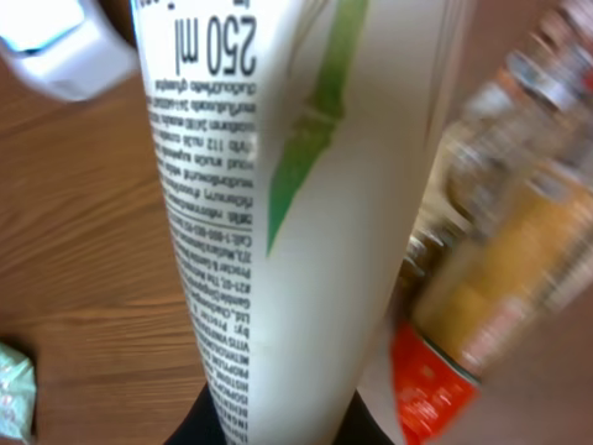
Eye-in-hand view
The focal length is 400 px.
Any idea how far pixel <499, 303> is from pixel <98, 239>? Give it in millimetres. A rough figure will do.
369 mm.
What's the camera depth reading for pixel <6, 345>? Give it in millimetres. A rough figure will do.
446 mm.
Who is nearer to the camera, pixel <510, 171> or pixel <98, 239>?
Pixel <510, 171>.
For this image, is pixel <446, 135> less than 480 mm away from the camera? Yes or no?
Yes.
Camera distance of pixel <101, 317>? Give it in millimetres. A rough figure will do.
413 mm.
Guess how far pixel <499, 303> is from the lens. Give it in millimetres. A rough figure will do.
252 mm.
